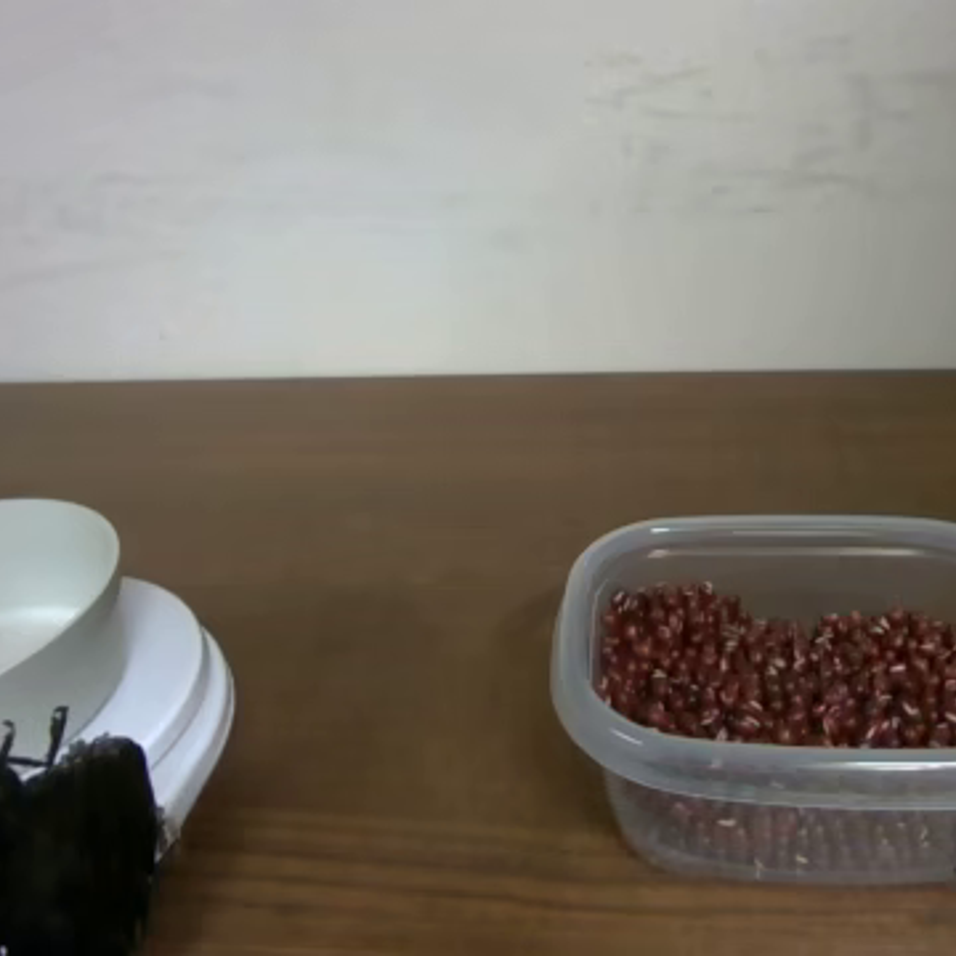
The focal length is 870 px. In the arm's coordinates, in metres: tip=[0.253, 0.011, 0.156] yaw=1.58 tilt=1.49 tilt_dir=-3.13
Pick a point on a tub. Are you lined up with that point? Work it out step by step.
Tub: pixel (811, 705)
Where the gripper would land if lowered straight down: below the image
Offset right in the image ≈ 0.064 m
Offset up in the image ≈ 0.128 m
Image right, in the arm's axes = (cos(yaw), sin(yaw)) = (cos(1.58), sin(1.58)) = (-0.009, 1.000)
Image up, in the arm's axes = (-sin(yaw), cos(yaw)) = (-1.000, -0.009)
Move = offset right × image right + offset up × image up = 0.064 × (-0.009, 1.000) + 0.128 × (-1.000, -0.009) = (-0.129, 0.063) m
Target = tip + move = (0.253, 0.011) + (-0.129, 0.063) = (0.124, 0.074) m
Length of the move = √((-0.129)² + 0.063²) = 0.144 m
Lined up (within 0.02 m)? 0.144 ≥ 0.02, so no
